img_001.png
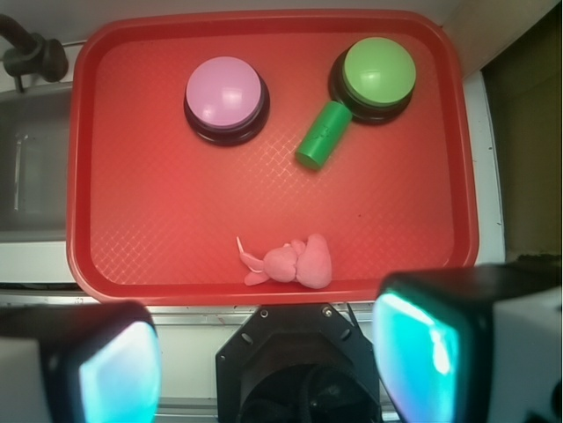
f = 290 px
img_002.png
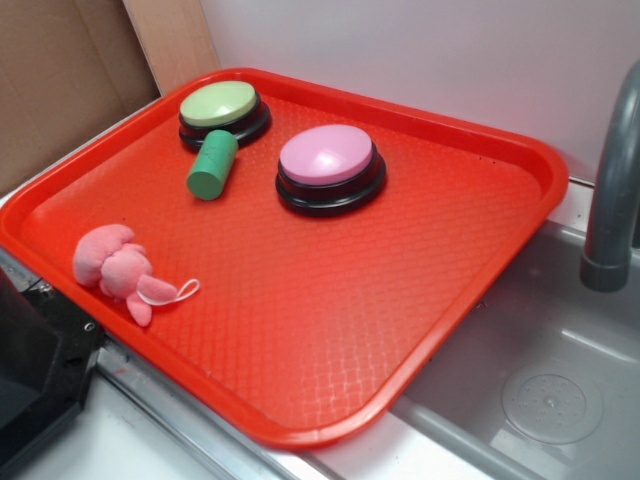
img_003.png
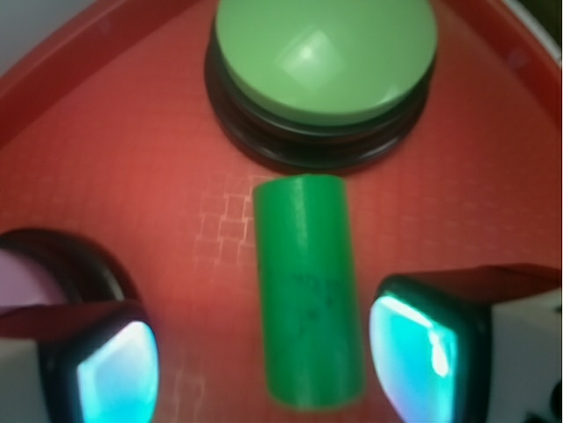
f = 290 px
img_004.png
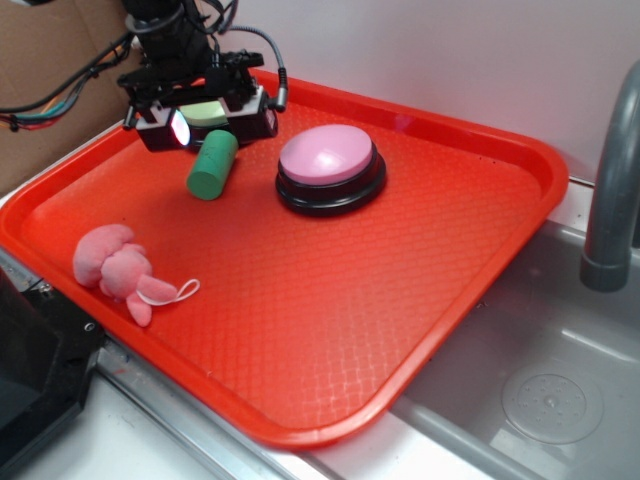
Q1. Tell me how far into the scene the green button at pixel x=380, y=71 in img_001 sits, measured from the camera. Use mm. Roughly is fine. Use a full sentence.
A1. In camera coordinates, the green button at pixel x=380, y=71 in img_001 has a depth of 271 mm.

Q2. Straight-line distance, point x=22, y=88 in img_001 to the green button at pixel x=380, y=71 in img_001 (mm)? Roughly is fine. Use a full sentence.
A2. The distance of point x=22, y=88 in img_001 from the green button at pixel x=380, y=71 in img_001 is about 392 mm.

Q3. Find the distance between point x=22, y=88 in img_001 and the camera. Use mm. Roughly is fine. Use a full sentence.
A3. The depth of point x=22, y=88 in img_001 is 304 mm.

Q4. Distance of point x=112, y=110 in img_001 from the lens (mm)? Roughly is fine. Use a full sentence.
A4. The depth of point x=112, y=110 in img_001 is 303 mm.

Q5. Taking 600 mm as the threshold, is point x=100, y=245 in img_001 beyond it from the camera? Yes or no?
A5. No.

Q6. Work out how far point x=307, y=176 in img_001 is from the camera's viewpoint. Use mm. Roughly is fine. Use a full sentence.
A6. The camera's distance to point x=307, y=176 in img_001 comes out to 300 mm.

